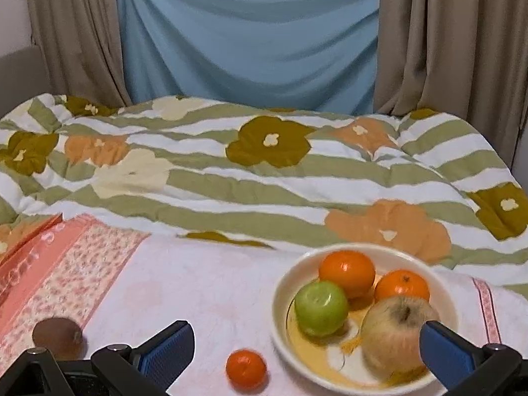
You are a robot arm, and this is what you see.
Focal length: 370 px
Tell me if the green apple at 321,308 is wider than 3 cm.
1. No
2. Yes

2

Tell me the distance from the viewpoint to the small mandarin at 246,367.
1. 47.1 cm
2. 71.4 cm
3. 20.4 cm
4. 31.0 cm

4

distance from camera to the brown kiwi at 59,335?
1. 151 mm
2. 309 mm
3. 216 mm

2

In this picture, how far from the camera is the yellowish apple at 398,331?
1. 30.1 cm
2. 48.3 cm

1

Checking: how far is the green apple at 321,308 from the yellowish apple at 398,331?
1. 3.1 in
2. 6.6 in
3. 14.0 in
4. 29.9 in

1

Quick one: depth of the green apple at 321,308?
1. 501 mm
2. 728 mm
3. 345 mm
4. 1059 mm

3

